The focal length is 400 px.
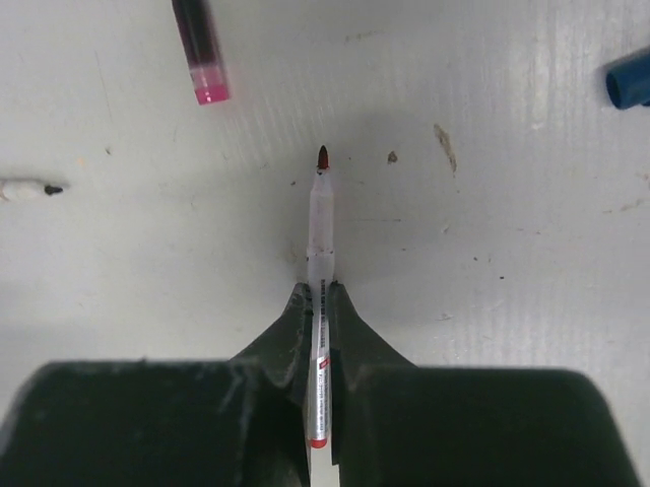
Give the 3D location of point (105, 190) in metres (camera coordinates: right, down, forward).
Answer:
(-0.092, -0.023, 0.162)

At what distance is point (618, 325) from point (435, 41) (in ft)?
0.35

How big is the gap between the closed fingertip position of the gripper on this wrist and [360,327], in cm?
5.1

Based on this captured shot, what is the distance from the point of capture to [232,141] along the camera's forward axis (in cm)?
13.8

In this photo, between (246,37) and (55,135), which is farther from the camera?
(55,135)

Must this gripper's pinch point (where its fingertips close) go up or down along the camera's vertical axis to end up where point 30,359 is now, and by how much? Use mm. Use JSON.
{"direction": "down", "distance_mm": 49}

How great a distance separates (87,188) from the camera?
6.48 inches

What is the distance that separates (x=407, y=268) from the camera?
0.458 feet

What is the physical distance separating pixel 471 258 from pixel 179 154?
4.35 inches

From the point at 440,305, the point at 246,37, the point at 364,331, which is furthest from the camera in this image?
the point at 440,305

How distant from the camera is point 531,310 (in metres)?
0.13

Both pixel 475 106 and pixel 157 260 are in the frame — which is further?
pixel 157 260

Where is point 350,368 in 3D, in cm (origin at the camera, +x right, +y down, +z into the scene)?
(0.4, 2.2, 7.2)

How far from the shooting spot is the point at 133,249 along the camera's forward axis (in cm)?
17.2

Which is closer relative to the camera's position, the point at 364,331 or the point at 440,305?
the point at 364,331

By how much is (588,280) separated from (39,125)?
0.21 metres

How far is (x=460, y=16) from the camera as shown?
10.4 cm

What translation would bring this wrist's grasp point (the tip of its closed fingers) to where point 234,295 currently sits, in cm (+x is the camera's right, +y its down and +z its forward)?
(-3.8, 0.3, 1.8)

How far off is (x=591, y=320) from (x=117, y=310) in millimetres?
200

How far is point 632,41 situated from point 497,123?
3.5cm

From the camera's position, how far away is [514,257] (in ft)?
0.42

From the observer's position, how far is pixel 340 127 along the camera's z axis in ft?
0.41

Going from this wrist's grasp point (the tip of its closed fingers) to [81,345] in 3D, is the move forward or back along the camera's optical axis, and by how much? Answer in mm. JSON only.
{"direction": "forward", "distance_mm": 62}

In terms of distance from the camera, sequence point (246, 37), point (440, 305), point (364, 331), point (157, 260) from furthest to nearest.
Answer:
point (157, 260) → point (440, 305) → point (246, 37) → point (364, 331)

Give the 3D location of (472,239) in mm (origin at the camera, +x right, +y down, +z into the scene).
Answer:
(48, -2, 129)

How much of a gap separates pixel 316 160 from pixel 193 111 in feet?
0.15

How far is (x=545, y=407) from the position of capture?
0.105 feet
